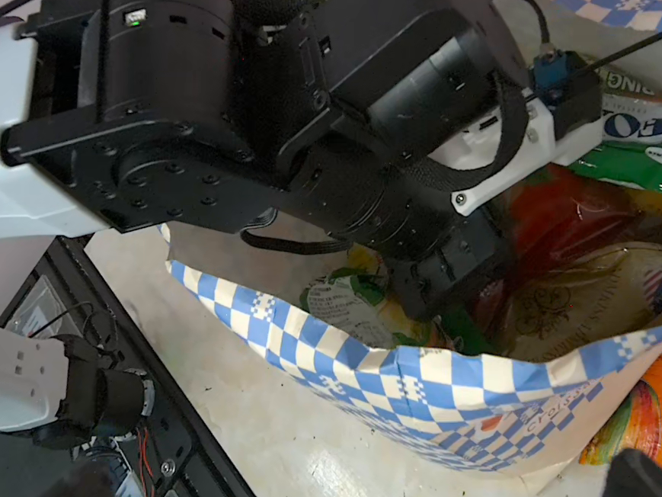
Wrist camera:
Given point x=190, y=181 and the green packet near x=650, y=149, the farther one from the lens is the green packet near x=650, y=149.
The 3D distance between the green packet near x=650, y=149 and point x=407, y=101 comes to 199 mm.
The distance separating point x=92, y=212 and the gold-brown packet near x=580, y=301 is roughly 276 mm.
